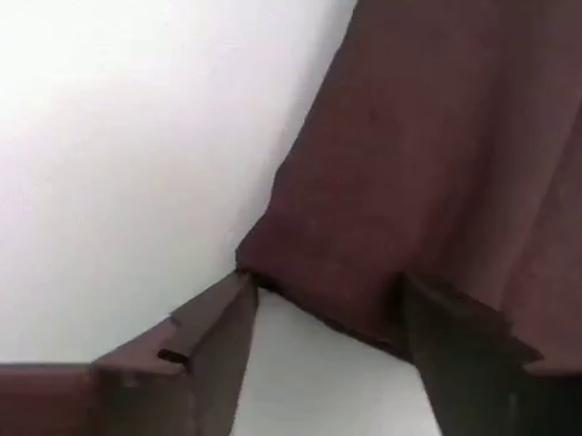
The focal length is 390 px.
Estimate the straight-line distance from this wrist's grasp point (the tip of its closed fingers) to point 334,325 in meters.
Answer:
0.011

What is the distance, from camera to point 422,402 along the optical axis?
11.6 centimetres

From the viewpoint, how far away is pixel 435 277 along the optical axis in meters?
0.101

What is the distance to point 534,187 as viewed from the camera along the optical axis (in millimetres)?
110

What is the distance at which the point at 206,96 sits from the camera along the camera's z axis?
10.6 cm

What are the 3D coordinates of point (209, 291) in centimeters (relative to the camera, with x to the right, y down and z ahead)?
(-1.8, 1.6, 8.7)

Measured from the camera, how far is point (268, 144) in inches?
4.30

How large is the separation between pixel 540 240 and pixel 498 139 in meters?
0.032

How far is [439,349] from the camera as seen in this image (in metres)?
0.083

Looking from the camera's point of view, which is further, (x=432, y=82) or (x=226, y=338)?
(x=432, y=82)

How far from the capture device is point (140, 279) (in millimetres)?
102

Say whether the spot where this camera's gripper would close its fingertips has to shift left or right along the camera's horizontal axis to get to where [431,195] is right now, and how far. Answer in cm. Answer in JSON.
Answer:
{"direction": "right", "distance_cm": 2.8}

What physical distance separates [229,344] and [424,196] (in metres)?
0.066

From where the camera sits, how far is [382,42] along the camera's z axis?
0.360ft

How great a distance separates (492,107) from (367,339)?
0.250 feet

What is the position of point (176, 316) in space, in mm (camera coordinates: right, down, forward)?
(-22, 19, 74)

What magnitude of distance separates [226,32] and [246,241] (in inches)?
2.27

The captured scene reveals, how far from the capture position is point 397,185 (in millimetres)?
107

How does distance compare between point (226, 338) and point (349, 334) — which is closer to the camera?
point (226, 338)

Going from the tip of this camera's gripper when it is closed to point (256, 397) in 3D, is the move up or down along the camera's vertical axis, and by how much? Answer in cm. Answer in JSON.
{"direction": "down", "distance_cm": 3.1}

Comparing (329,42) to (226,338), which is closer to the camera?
(226,338)

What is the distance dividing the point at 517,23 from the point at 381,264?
0.080m

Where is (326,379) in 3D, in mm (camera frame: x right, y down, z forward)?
(10, 46, 111)

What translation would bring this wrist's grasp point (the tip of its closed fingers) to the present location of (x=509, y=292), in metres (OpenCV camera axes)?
(0.051, 0.002, 0.001)
